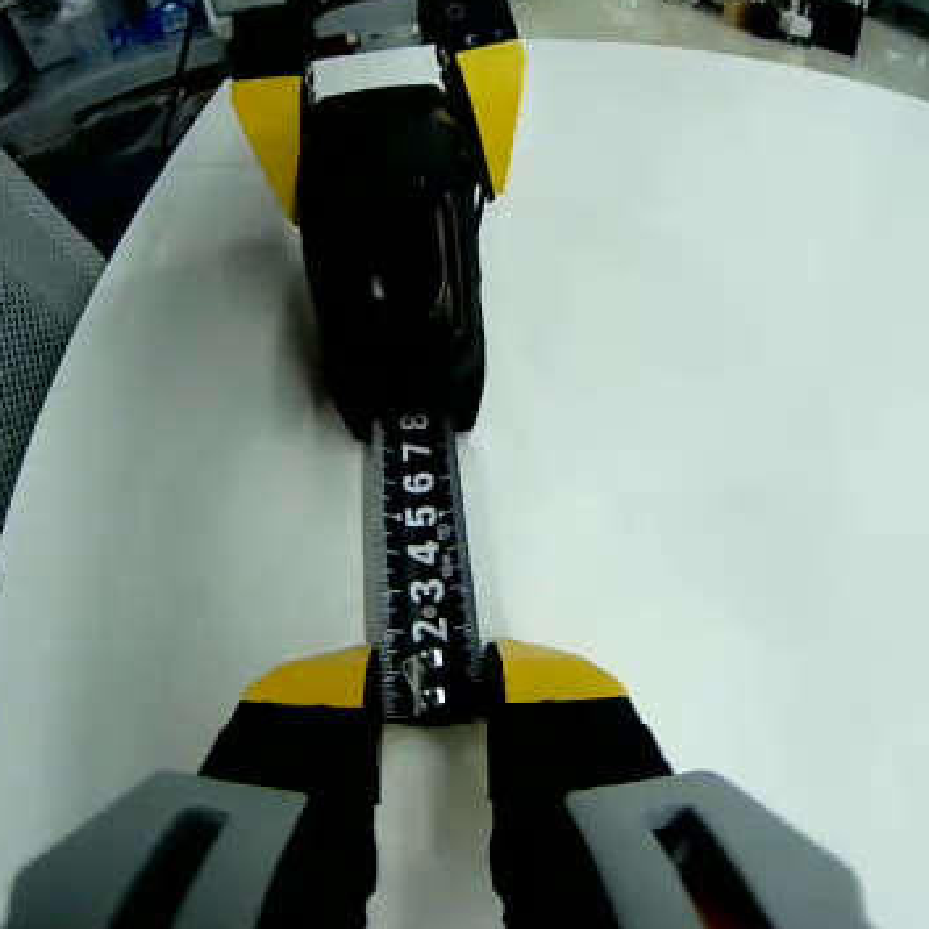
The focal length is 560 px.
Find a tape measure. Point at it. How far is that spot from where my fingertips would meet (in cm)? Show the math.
Where the fingertips would meet: at (454, 640), depth ≈ 12.5 cm
Tape measure: at (425, 635), depth ≈ 11.2 cm
Ahead = object depth - fingertip depth = 11.2 - 12.5 = -1.3 cm
Right of the fingertips ≈ -0.7 cm
Down from the fingertips ≈ -0.8 cm
Distance = √(ahead² + right² + down²) = √((-1.3)² + (-0.7)² + (-0.8)²) = 1.7 cm
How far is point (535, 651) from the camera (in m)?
0.10
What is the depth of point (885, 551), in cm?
12.7
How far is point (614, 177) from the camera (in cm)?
26.3
